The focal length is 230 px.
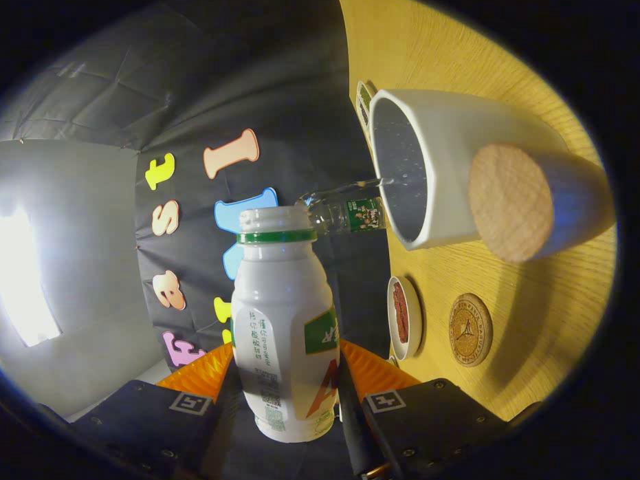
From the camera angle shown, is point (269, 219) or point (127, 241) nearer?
point (269, 219)

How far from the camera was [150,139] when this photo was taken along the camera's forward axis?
90.7cm

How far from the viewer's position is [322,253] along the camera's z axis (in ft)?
2.514

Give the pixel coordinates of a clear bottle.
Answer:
[344, 212]

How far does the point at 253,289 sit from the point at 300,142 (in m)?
0.850

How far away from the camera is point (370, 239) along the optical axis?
0.730 m

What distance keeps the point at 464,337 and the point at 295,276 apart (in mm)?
194

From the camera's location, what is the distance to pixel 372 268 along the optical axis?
72.5 centimetres

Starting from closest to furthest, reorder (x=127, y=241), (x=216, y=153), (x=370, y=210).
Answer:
(x=370, y=210) < (x=216, y=153) < (x=127, y=241)

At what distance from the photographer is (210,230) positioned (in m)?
0.903

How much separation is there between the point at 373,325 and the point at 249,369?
714mm

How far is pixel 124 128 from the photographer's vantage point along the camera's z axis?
0.738 meters

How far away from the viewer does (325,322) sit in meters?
0.095

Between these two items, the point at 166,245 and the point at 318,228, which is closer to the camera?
the point at 318,228

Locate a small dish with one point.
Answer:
[403,318]

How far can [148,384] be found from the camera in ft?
0.165

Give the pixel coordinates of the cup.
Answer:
[450, 167]

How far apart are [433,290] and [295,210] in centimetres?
26.6

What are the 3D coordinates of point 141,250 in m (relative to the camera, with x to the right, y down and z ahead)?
(-1.052, 0.058, 1.040)

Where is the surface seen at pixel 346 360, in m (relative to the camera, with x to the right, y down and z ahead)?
(0.016, 0.072, 0.103)

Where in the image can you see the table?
(533, 318)
